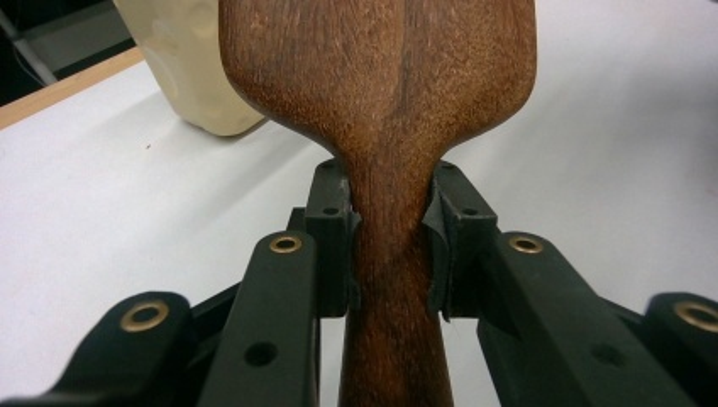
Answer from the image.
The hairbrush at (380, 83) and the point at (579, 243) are seventeen centimetres apart.
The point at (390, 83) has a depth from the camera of nine centimetres.
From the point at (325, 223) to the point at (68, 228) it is twenty-five centimetres.
